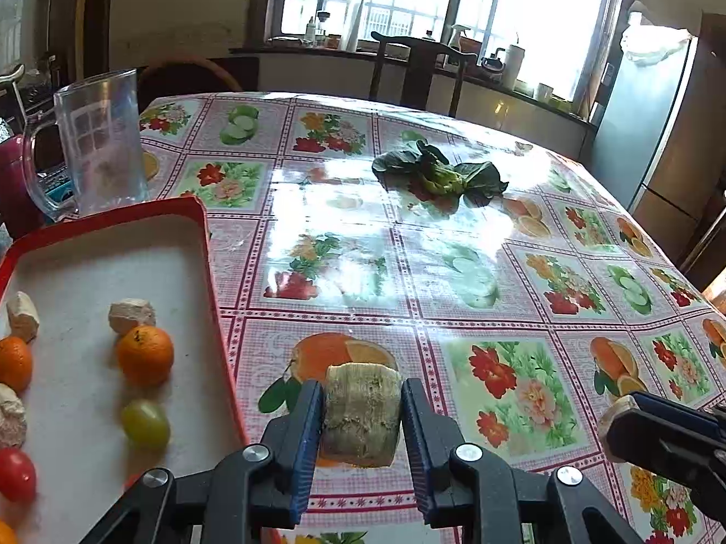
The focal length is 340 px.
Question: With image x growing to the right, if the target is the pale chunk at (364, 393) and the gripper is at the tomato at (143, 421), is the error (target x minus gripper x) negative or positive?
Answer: positive

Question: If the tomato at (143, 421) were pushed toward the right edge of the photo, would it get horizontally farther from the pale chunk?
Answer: no

